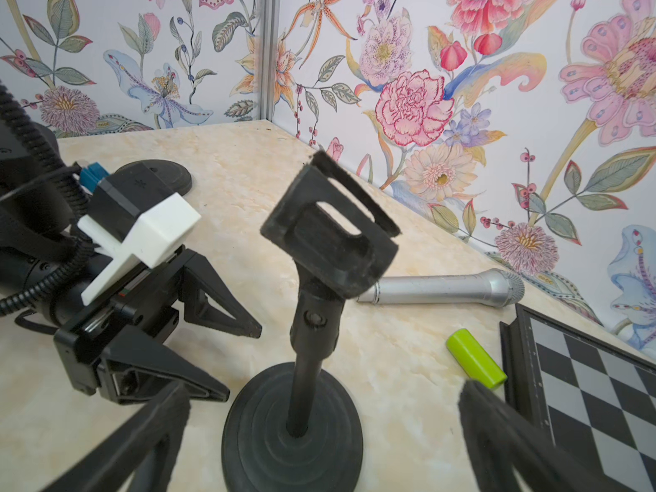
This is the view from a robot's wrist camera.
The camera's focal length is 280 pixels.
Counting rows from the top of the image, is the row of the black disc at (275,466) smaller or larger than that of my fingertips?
larger

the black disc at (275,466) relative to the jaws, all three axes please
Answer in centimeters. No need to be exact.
3 to the left, then 13 down, then 5 forward

